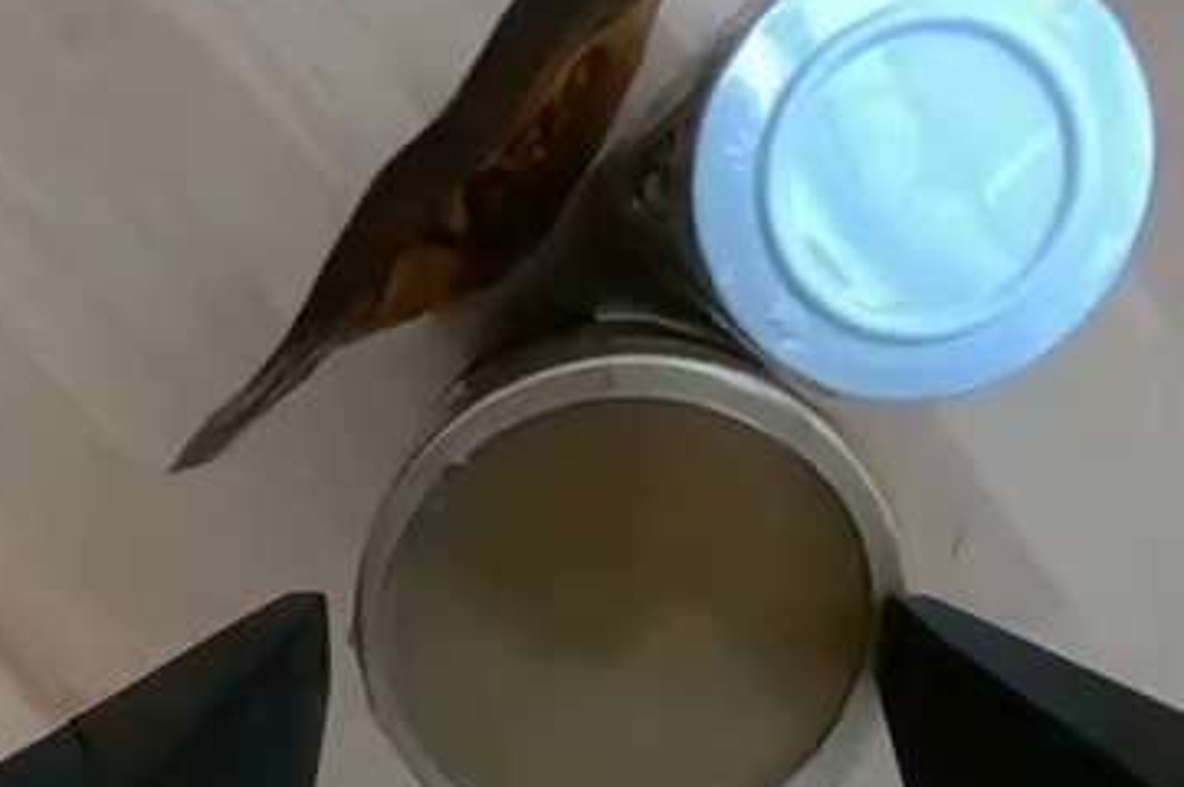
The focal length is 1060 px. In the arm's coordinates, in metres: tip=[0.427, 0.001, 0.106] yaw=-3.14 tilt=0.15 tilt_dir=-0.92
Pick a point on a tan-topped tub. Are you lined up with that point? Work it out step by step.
Tan-topped tub: at (628, 621)
Going straight down, the gripper lands at: (609, 624)
Gap right in the image ≈ 0.002 m
Gap up in the image ≈ 0.000 m
Image right, in the arm's axes = (cos(yaw), sin(yaw)) = (cos(-3.14), sin(-3.14)) = (-1.000, -0.002)
Image up, in the arm's axes = (-sin(yaw), cos(yaw)) = (0.002, -1.000)
Move = gap right · image right + gap up · image up = 0.002 · (-1.000, -0.002) + 0.000 · (0.002, -1.000) = (-0.002, 0.000) m
New position = tip + move = (0.427, 0.001) + (-0.002, 0.000) = (0.425, 0.001) m
Distance to move = √((-0.002)² + 0.000²) = 0.002 m
Lined up (within 0.02 m)? 0.002 < 0.02, so yes
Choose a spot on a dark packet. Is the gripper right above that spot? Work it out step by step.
Dark packet: at (470, 168)
Going straight down, the gripper lands at: (609, 624)
Gap right in the image ≈ -0.014 m
Gap up in the image ≈ 0.046 m
Image right, in the arm's axes = (cos(yaw), sin(yaw)) = (cos(-3.14), sin(-3.14)) = (-1.000, -0.002)
Image up, in the arm's axes = (-sin(yaw), cos(yaw)) = (0.002, -1.000)
Move = gap right · image right + gap up · image up = -0.014 · (-1.000, -0.002) + 0.046 · (0.002, -1.000) = (0.014, -0.046) m
New position = tip + move = (0.427, 0.001) + (0.014, -0.046) = (0.441, -0.045) m
Distance to move = √(0.014² + (-0.046)²) = 0.048 m
Lined up (within 0.02 m)? 0.048 ≥ 0.02, so no
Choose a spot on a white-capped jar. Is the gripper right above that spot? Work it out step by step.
White-capped jar: at (929, 159)
Going straight down, the gripper lands at: (609, 624)
Gap right in the image ≈ 0.029 m
Gap up in the image ≈ 0.047 m
Image right, in the arm's axes = (cos(yaw), sin(yaw)) = (cos(-3.14), sin(-3.14)) = (-1.000, -0.002)
Image up, in the arm's axes = (-sin(yaw), cos(yaw)) = (0.002, -1.000)
Move = gap right · image right + gap up · image up = 0.029 · (-1.000, -0.002) + 0.047 · (0.002, -1.000) = (-0.029, -0.047) m
New position = tip + move = (0.427, 0.001) + (-0.029, -0.047) = (0.398, -0.046) m
Distance to move = √((-0.029)² + (-0.047)²) = 0.055 m
Lined up (within 0.02 m)? 0.055 ≥ 0.02, so no
